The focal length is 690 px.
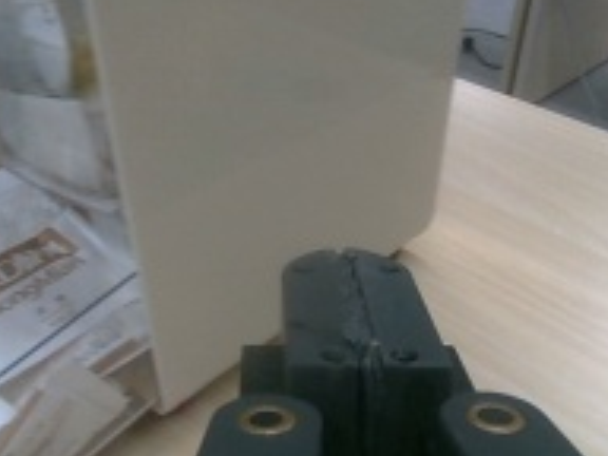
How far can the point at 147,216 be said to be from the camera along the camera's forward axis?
190 mm

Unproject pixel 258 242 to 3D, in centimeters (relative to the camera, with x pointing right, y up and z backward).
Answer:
(-1.6, -0.5, -23.3)

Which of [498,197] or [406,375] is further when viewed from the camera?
[498,197]

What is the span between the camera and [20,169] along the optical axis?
19.9 cm

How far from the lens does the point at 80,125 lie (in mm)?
169

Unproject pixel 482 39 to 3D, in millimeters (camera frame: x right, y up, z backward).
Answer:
(525, 554, -2078)

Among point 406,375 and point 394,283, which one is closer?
point 406,375

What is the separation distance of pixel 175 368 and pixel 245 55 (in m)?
0.11

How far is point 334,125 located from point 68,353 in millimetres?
114

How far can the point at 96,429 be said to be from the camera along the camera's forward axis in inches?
8.53

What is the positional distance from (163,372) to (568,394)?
0.16m

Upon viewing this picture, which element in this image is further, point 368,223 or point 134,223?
point 368,223

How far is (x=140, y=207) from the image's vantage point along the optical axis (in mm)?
186

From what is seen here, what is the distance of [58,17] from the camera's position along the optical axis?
0.16 meters

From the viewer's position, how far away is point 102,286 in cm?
23.4

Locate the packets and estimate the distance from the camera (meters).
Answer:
[20,289], 0.226 meters

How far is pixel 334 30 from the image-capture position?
0.21 meters
